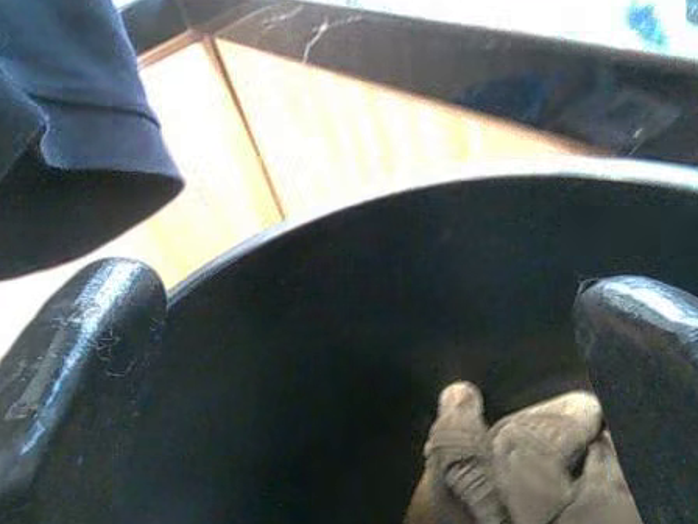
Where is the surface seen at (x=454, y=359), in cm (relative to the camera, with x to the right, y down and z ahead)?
(5.6, 5.1, 34.4)

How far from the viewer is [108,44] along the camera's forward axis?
0.787 ft

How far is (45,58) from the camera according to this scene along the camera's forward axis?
0.702ft

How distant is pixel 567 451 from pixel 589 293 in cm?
24.3

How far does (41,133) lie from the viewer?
0.659 feet

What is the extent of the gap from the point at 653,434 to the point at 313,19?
2.590 feet

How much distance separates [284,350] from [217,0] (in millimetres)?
791

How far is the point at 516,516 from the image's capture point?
0.995 feet

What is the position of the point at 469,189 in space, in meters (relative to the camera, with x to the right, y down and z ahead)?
(0.053, -0.032, 0.279)

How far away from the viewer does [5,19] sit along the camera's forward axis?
205 mm

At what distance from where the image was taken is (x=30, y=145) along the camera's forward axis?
0.199 metres

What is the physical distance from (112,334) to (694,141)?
49.6cm

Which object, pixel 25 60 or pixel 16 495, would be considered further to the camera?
pixel 25 60

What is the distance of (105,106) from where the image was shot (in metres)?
0.232

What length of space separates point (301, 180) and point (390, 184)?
0.846 meters

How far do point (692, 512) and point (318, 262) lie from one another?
233mm

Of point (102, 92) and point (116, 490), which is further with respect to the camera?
point (102, 92)

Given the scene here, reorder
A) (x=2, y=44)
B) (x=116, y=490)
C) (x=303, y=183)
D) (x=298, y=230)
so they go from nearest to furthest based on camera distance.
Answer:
(x=116, y=490) → (x=2, y=44) → (x=298, y=230) → (x=303, y=183)

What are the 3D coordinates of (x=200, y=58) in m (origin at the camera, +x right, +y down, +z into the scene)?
(-0.259, -0.354, 1.075)

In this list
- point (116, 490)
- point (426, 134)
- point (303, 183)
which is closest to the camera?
point (116, 490)

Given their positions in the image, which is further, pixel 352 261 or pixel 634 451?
pixel 352 261

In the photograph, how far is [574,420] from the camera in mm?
319

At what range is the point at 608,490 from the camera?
11.96 inches
